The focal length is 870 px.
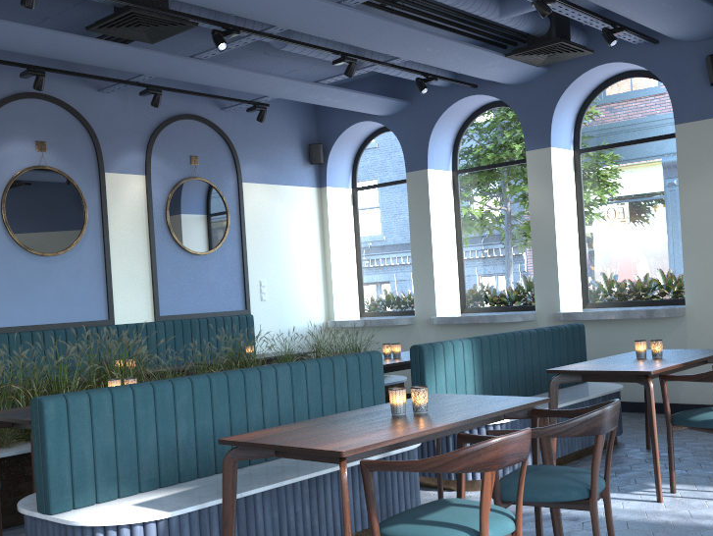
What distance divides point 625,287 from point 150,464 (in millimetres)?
6146

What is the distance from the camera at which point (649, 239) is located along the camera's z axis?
28.5 feet

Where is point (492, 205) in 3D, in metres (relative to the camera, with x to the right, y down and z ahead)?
(1.56, -0.71, 9.95)

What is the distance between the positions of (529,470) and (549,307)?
17.4 ft

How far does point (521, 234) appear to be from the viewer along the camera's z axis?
9.70m

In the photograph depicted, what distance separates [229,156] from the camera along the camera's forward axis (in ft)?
32.9

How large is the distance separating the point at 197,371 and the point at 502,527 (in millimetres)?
4483

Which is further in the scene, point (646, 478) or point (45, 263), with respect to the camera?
point (45, 263)

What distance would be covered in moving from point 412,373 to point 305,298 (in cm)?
522

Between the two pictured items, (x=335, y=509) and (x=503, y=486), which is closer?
(x=503, y=486)

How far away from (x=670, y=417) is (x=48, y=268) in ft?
19.1

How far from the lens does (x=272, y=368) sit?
464 centimetres

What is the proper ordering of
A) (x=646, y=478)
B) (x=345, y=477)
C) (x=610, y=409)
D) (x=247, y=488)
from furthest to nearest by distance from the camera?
(x=646, y=478)
(x=247, y=488)
(x=610, y=409)
(x=345, y=477)

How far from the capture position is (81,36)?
23.0 feet

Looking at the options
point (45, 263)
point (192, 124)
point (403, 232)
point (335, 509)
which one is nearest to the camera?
point (335, 509)

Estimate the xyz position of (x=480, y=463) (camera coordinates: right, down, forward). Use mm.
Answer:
(417, 659, 2899)

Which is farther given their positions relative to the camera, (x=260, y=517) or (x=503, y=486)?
(x=260, y=517)

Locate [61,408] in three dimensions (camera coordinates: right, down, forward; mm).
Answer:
(-1261, 602, 3731)

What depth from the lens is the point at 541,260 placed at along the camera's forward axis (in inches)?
353

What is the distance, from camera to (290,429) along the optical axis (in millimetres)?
3628

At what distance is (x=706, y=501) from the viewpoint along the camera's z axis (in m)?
4.87

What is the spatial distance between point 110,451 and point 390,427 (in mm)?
1307

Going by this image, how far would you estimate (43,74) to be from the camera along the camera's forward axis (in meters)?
7.78
